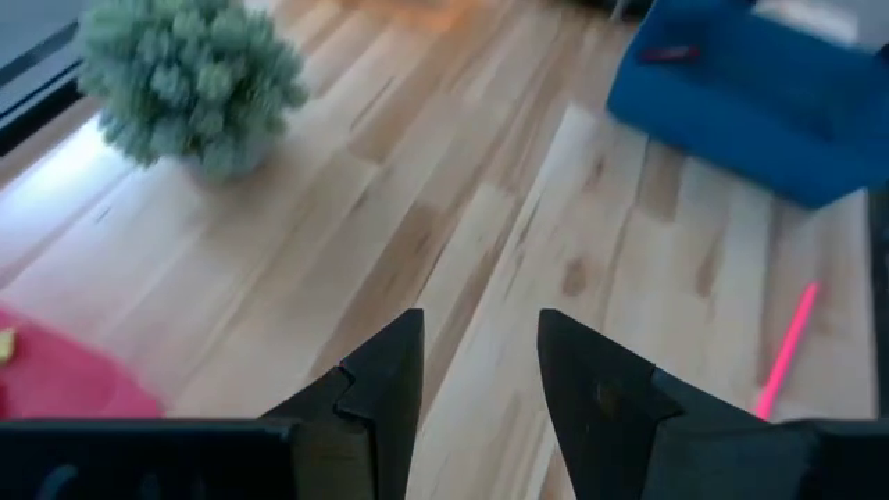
Question: Is the pink pencil inside 200 millimeters of the manipulator's finger tips? Yes or no?
Answer: no

